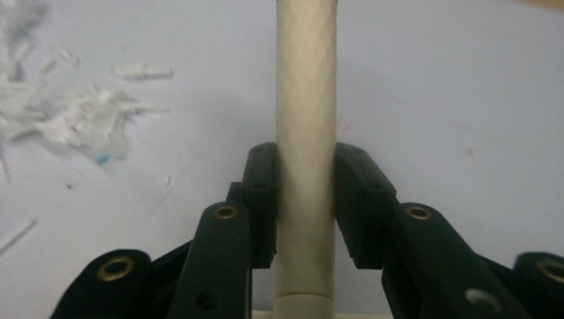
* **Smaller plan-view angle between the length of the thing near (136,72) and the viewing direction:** 89°
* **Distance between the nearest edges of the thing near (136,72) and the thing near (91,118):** 1.1 cm
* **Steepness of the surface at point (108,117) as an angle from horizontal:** 0°
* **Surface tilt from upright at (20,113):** 88°
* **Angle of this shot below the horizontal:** 61°
